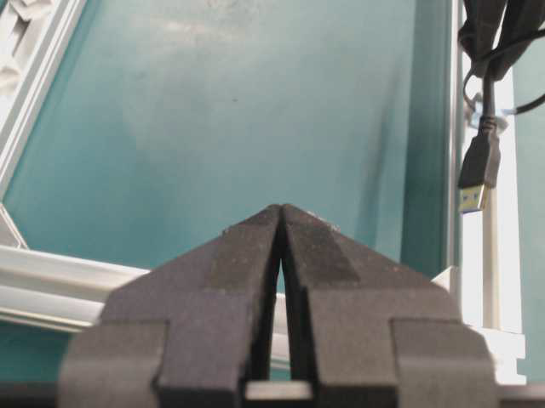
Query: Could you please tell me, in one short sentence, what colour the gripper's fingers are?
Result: The gripper's fingers are dark grey.
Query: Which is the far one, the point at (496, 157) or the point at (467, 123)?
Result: point at (467, 123)
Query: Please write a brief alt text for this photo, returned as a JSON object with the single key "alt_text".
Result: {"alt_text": "A gripper above a flat surface with metal rails, with a cable connector hanging at the right."}
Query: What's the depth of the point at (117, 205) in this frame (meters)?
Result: 0.295
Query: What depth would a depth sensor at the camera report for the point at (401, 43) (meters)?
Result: 0.357
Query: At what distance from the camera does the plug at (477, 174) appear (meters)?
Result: 0.249
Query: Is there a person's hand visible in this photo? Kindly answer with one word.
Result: No
